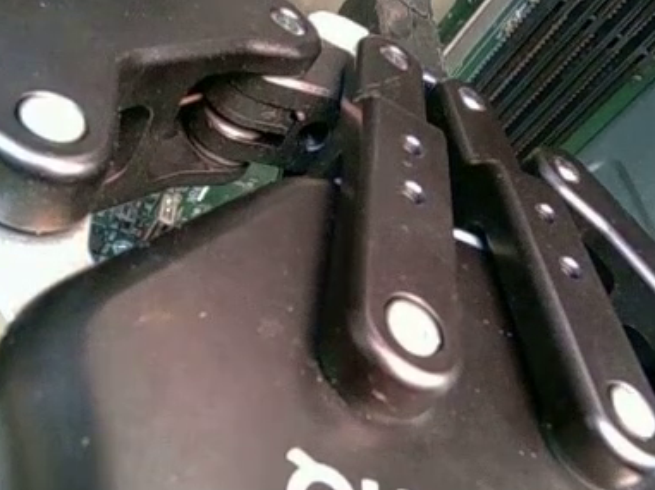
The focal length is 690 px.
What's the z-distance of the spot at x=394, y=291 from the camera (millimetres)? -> 65 millimetres
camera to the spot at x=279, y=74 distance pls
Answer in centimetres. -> 10.1 centimetres
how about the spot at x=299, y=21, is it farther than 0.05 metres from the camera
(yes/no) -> yes
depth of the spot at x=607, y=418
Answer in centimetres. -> 6.5 centimetres
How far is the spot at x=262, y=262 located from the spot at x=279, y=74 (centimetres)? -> 4.1 centimetres
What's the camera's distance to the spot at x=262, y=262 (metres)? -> 0.070 metres
